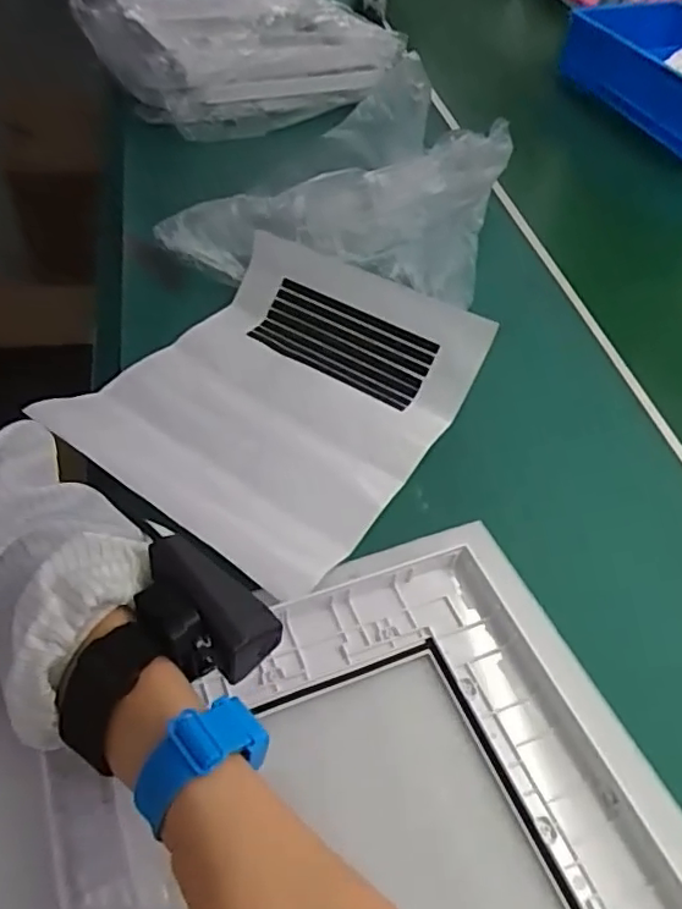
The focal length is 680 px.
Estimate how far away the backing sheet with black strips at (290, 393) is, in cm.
51.3
